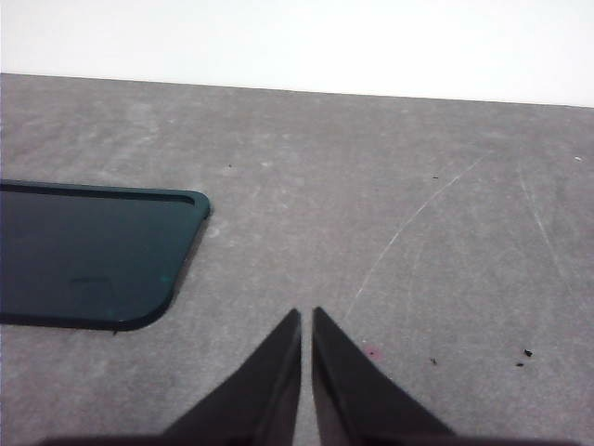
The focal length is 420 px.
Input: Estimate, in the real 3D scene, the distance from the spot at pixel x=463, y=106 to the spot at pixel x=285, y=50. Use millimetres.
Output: 291 millimetres.
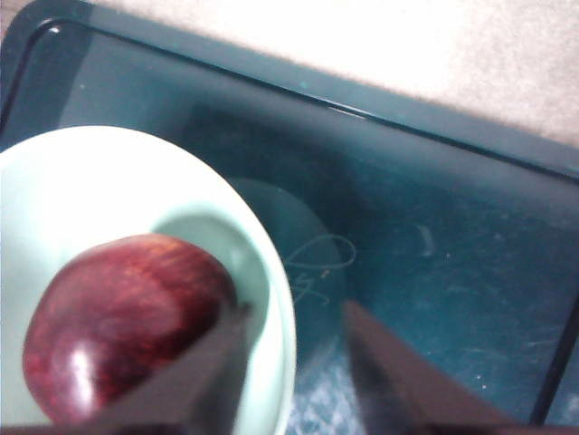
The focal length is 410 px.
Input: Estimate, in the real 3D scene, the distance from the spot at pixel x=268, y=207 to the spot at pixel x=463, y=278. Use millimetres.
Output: 76 millimetres.
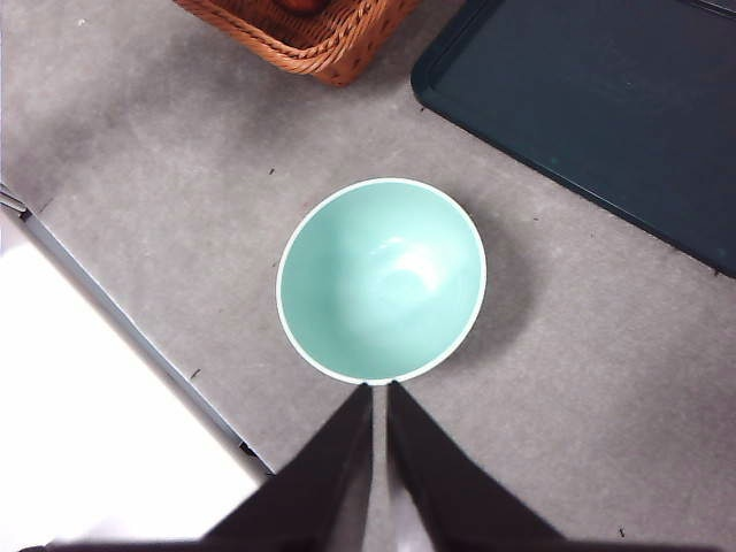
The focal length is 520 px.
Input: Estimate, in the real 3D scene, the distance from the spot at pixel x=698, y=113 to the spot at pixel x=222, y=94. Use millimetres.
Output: 349 millimetres.
